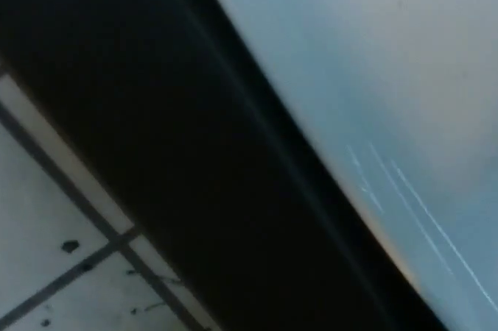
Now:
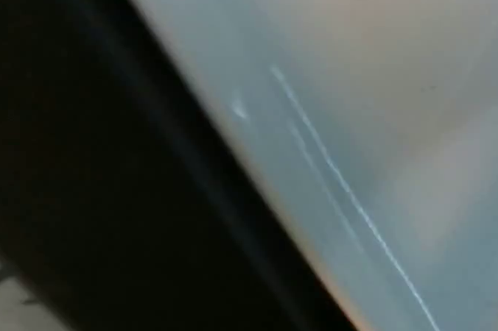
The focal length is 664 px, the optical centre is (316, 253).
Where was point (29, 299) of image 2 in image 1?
[132, 270]
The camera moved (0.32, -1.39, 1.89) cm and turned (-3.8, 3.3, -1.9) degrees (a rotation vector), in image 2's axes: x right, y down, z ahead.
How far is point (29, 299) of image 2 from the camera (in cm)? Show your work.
In image 1: (132, 270)
Lens distortion: small
With the camera's turn undone = (132, 270) rotated by (3.8, -3.3, 1.9) degrees = (90, 219)
Parallax in y = 219 - 299 = -80 px
Pixels from centre = 219 - 253 = -34 px
Depth = (focal length × move down - pixels from centre × move ahead) / parallax = (664 × (-1.39) - (-34) × 1.89) / (-80) = (-922.96 - (-64.26)) / (-80) = -858.7 / (-80) = 10.7 cm
